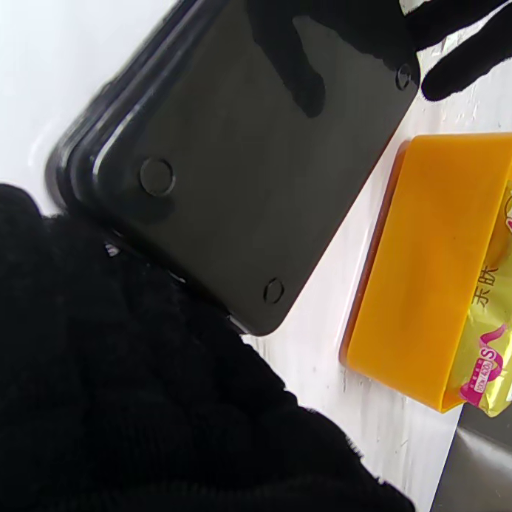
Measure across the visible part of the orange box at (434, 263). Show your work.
Physical span ~ 15.5 cm
Opposite edges: (394, 388), (477, 134)
Span in pixels = sqrt((477 - 394)**2 + (388 - 134)**2) = 267 px
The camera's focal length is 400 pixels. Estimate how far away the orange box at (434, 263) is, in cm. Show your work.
Depth = focal length * physical span / span in pixels = 400 * 15.5 / 267 = 23.2 cm
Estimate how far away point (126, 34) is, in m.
0.125
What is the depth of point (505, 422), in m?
0.502
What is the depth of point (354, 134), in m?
0.151
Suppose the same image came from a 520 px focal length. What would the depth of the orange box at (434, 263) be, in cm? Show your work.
Depth = focal length * physical span / span in pixels = 520 * 15.5 / 267 = 30.2 cm
